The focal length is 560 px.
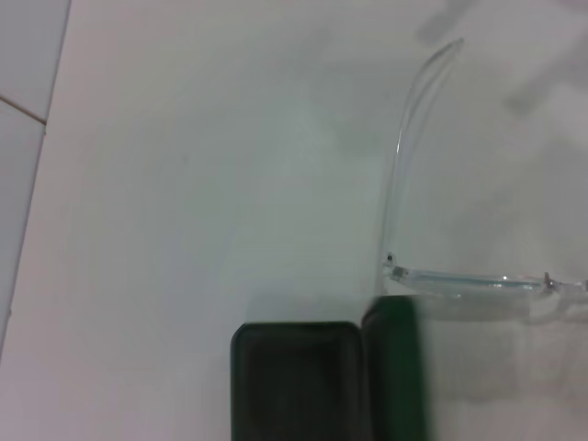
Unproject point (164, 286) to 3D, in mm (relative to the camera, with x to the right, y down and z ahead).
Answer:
(-76, 39, 345)

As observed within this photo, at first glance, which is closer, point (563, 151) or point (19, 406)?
point (563, 151)

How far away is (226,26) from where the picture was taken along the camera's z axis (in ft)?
1.269

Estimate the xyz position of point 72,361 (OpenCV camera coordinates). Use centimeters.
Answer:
(-13.6, 8.7, 35.5)

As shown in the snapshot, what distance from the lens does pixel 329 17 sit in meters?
0.354

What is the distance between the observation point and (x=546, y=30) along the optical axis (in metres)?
0.295

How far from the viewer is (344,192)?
12.36 inches

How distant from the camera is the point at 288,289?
1.019 ft

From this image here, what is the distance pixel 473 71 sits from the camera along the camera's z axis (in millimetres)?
304

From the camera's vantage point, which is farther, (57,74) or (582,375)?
(57,74)

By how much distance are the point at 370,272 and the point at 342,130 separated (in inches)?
3.44

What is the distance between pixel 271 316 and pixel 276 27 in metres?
0.190

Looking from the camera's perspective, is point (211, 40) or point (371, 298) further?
point (211, 40)

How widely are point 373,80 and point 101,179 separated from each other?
7.79 inches

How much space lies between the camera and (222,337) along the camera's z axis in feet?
1.045

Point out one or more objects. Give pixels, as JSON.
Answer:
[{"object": "glasses", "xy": [478, 280]}, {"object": "case", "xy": [303, 380]}]

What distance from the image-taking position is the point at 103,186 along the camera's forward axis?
389mm

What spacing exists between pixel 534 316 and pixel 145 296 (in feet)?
0.722
